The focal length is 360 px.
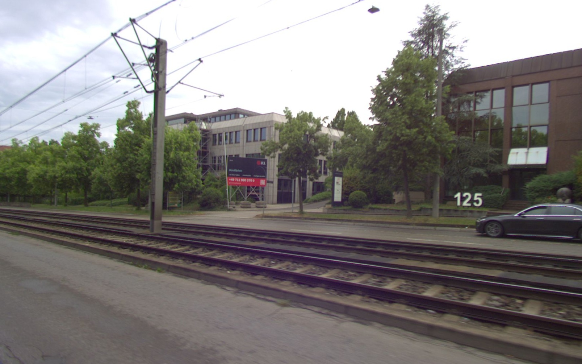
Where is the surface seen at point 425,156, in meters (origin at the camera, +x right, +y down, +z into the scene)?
(7.38, -1.34, 20.11)

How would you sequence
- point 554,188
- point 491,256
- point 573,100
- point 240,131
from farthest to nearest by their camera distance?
point 240,131
point 573,100
point 554,188
point 491,256

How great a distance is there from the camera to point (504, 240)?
46.8ft

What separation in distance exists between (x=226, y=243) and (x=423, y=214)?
60.6 feet

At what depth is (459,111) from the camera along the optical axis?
29.6 m

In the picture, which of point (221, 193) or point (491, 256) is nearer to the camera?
point (491, 256)

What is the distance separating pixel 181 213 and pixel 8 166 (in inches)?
2314

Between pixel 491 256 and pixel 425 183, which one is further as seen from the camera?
pixel 425 183

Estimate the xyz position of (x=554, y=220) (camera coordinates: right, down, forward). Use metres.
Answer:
(10.37, 1.47, 14.45)

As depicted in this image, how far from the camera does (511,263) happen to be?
26.9 ft

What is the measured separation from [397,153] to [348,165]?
68.4 feet

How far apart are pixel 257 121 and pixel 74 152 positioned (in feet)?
82.0

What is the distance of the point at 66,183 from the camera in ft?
161

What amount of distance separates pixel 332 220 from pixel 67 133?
50.4 m

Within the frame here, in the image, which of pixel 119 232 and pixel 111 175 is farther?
pixel 111 175

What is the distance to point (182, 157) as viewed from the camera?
34.9 meters

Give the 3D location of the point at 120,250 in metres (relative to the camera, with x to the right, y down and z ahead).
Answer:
(-4.80, 1.87, 10.03)

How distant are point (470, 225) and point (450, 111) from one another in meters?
13.0

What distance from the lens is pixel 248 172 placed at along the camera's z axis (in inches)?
1580

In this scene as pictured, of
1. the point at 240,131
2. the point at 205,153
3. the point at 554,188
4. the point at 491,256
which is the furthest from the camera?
the point at 205,153

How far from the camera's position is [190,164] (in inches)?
1441

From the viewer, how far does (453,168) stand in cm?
2861

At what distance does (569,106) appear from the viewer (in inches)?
1050
